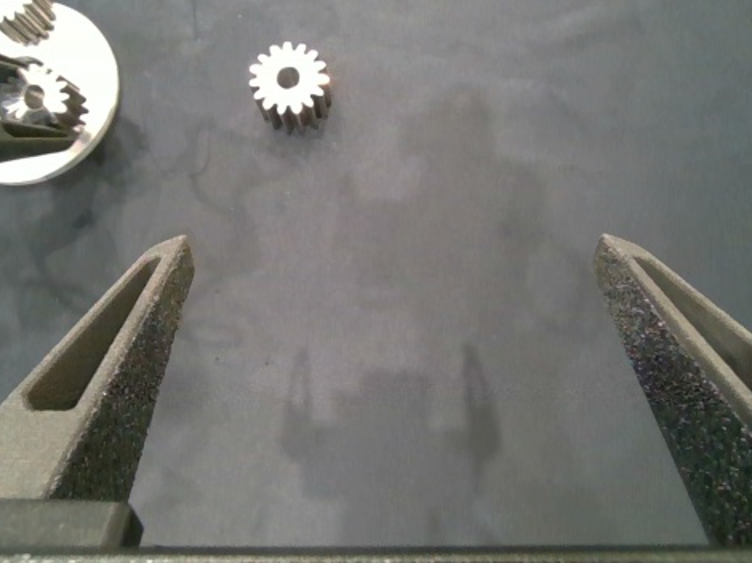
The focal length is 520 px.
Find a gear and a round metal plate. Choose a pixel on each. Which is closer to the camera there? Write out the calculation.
Gear: at (290, 82), depth ≈ 33.5 cm
Round metal plate: at (76, 53), depth ≈ 37.0 cm
Compare the depths: 33.5 < 37.0
Closer: gear
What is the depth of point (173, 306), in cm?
11.4
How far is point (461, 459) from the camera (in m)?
0.313
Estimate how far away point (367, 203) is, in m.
0.342
